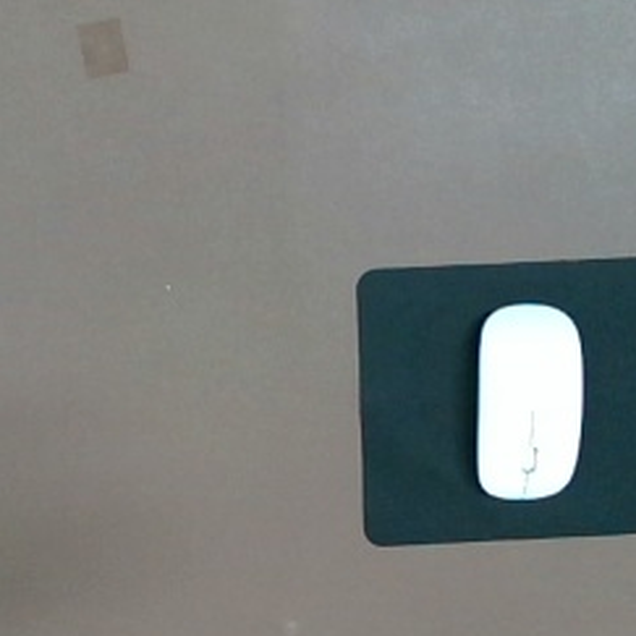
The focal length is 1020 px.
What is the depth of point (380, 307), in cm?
57.8
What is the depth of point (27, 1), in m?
0.56
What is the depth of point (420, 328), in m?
0.58
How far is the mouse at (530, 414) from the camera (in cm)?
58.4
